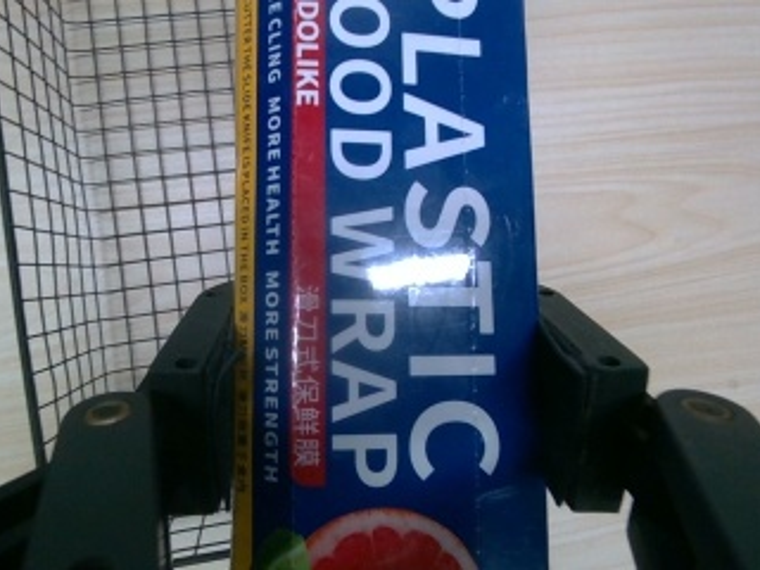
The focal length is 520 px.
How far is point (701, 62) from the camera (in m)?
0.274
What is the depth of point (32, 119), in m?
0.247
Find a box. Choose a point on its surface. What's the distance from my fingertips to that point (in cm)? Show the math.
Where the fingertips would meet: at (369, 319), depth ~ 11.4 cm
Box: at (385, 480), depth ~ 7.6 cm
Ahead = object depth - fingertip depth = 7.6 - 11.4 = -3.8 cm
Right of the fingertips ~ -0.1 cm
Down from the fingertips ~ 2.1 cm
Total distance = sqrt(ahead**2 + right**2 + down**2) = sqrt((-3.8)**2 + (-0.1)**2 + 2.1**2) = 4.3 cm
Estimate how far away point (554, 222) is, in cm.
27.0
